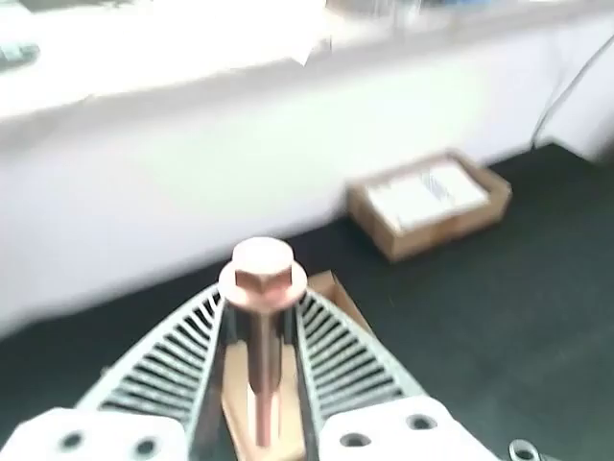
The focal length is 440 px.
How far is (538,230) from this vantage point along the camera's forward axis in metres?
0.674

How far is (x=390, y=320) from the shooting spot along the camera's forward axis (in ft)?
1.750

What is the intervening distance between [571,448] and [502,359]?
104 mm

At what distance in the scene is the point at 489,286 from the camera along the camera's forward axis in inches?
22.85

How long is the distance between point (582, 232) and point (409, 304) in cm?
33.3

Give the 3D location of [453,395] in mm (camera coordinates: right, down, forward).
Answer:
(163, 177, 455)

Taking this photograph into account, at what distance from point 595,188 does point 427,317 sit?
1.530ft

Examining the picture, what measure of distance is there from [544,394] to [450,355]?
0.098 meters

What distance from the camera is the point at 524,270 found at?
605 millimetres

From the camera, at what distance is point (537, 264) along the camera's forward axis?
2.017 feet

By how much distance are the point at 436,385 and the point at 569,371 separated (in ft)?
0.501

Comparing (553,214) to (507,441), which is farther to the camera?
(553,214)

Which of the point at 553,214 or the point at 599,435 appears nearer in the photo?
the point at 599,435

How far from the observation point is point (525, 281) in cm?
58.8

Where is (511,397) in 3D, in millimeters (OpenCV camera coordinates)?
(223, 179, 454)

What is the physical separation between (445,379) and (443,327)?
2.87 inches

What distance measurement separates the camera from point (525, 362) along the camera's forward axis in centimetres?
48.9

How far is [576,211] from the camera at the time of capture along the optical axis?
2.340ft

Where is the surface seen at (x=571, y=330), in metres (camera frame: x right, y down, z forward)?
(0.330, 0.128, 0.526)

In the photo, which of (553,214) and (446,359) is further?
(553,214)

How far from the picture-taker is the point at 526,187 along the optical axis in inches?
30.13
